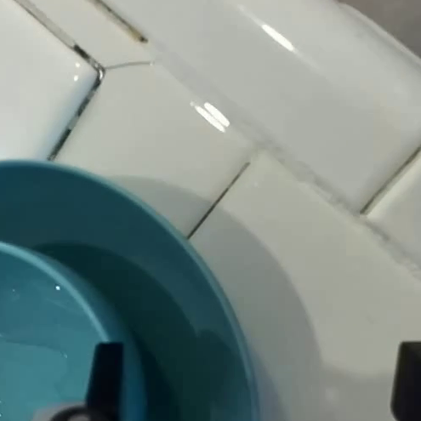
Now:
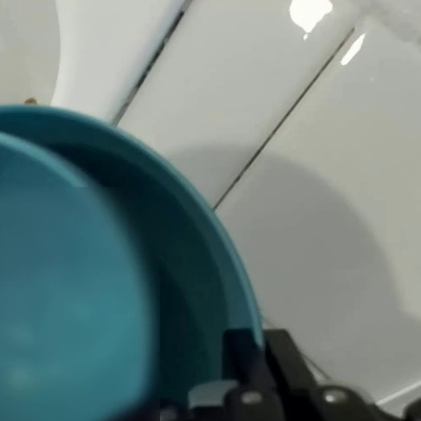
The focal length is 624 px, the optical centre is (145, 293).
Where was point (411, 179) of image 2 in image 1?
[312, 324]
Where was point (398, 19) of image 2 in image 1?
[293, 158]
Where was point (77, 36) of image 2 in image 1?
out of view
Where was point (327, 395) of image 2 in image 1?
on the gripper
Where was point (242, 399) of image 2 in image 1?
on the gripper
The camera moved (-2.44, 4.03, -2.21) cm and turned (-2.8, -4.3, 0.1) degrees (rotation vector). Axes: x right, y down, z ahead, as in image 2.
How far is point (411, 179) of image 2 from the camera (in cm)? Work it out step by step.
Match in image 1: (312, 324)
Lens distortion: small
Corrected for the turn = (312, 324) rotated by (2.8, 4.3, -0.1) degrees = (363, 293)
Shift in y = 293 − 179 = 114 px
Pixels from centre = 293 − 293 = 0 px
Depth = (focal length × move down − pixels from centre × move ahead) / shift = (624 × 4.03 − 0 × (-2.21)) / 114 = (2514.72 − 0) / 114 = 2514.72 / 114 = 22.1 cm
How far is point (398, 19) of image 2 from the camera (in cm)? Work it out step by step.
Match in image 1: (293, 158)
Lens distortion: small
Corrected for the turn = (293, 158) rotated by (2.8, 4.3, -0.1) degrees = (345, 122)
Shift in y = 122 − 19 = 103 px
Pixels from centre = 122 − 293 = -171 px
Depth = (focal length × move down − pixels from centre × move ahead) / shift = (624 × 4.03 − (-171) × (-2.21)) / 103 = (2514.72 − 377.91) / 103 = 2136.81 / 103 = 20.7 cm
